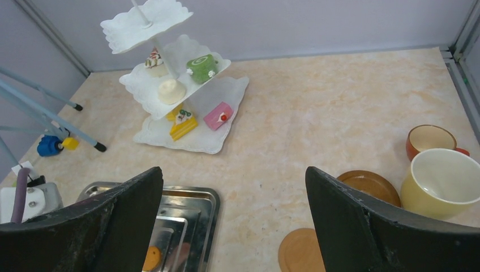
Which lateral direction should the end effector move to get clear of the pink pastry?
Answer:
right
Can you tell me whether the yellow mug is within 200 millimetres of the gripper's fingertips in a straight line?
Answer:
no
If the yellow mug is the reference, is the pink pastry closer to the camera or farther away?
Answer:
farther
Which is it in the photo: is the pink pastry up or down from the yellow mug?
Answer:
up
